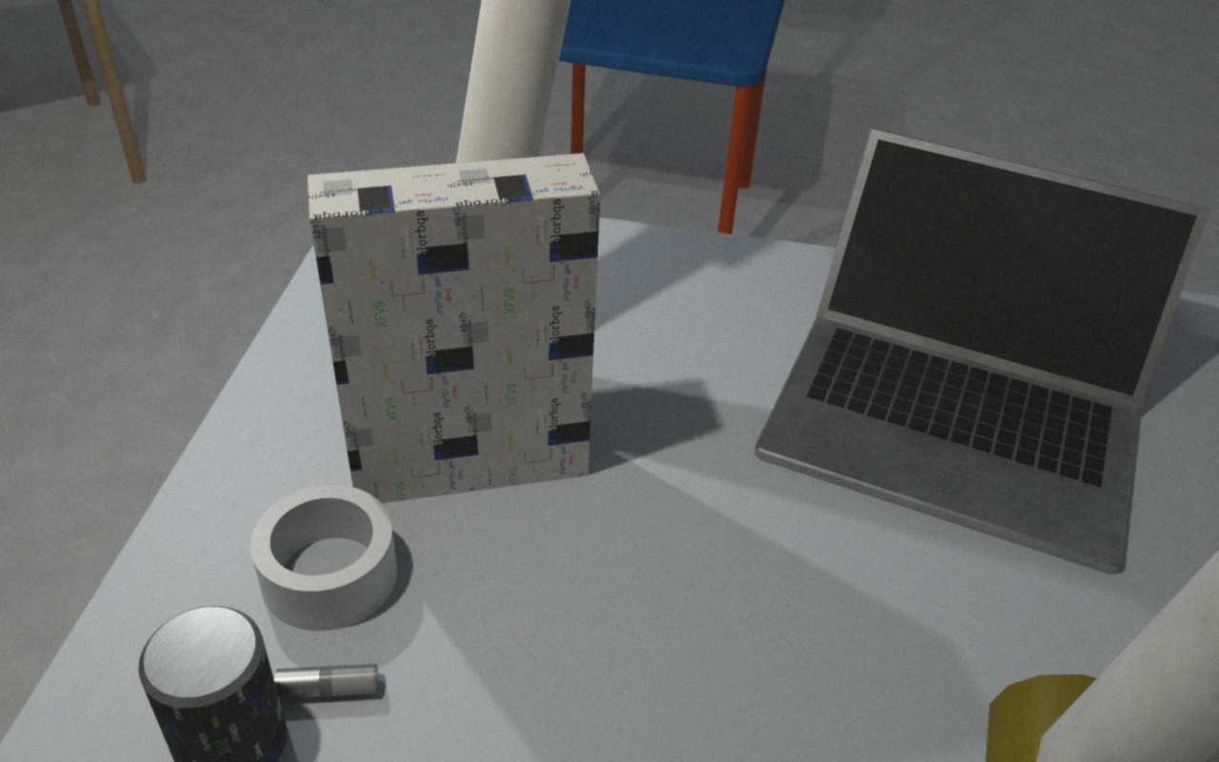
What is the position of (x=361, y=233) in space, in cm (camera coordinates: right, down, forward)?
(-16.7, -9.9, 75.8)

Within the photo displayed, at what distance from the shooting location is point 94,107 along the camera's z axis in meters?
2.616

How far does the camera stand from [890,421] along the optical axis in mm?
1017

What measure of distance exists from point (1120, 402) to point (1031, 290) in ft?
0.431

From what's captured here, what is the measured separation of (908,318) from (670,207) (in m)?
1.351

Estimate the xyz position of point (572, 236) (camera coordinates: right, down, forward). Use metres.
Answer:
(-0.026, -0.102, 0.798)

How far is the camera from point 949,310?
1.088 m

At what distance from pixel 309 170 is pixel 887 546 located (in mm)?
1861

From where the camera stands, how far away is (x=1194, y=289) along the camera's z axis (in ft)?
7.429

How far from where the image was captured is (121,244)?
2.221 meters

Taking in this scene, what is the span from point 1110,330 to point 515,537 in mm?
585

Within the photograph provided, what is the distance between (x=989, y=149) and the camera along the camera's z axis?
2.649 meters

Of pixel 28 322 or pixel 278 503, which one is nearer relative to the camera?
pixel 278 503

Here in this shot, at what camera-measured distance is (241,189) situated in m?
2.386

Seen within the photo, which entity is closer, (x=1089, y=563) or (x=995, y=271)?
(x=1089, y=563)

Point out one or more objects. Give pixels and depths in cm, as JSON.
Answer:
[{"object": "battery", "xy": [327, 681], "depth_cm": 78.5}]

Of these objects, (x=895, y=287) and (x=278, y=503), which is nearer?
(x=278, y=503)

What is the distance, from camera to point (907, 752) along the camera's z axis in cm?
78.5
